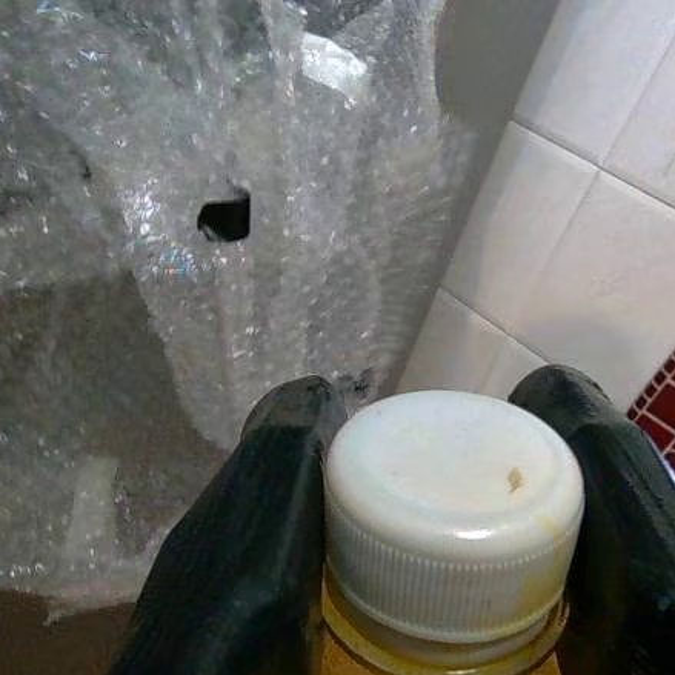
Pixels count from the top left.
Could a parallel gripper set to 6 cm close around the white ribbed cap? Answer yes or no.
Answer: yes
Report the depth value at the white ribbed cap. [cm]
Answer: 6.5 cm
